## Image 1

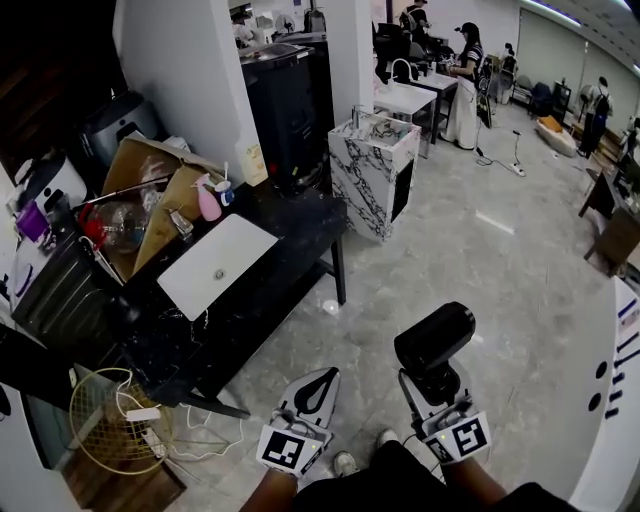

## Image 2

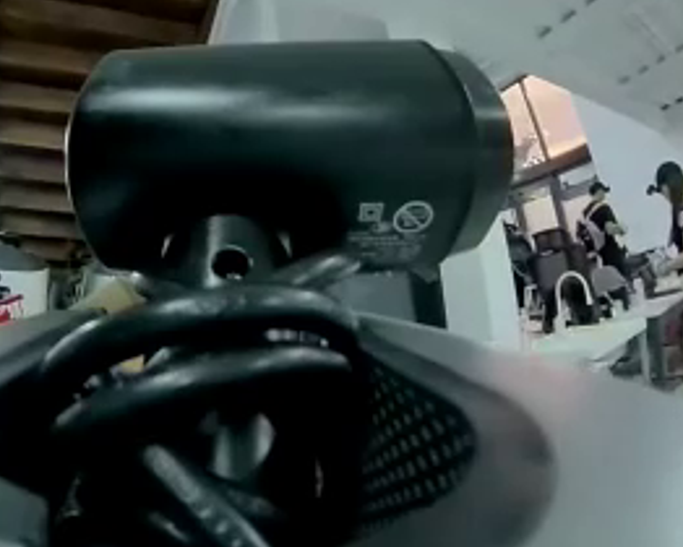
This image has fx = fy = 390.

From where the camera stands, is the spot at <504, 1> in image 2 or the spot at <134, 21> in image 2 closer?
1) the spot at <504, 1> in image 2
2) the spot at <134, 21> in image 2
2) the spot at <134, 21> in image 2
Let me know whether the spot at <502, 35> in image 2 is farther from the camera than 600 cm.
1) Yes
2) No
2) No
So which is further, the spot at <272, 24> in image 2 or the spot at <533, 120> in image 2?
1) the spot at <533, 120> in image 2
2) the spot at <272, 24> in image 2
1) the spot at <533, 120> in image 2
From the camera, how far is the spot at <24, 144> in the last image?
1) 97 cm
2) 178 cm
2) 178 cm
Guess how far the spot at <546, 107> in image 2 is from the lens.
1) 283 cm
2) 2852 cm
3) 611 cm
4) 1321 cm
3) 611 cm
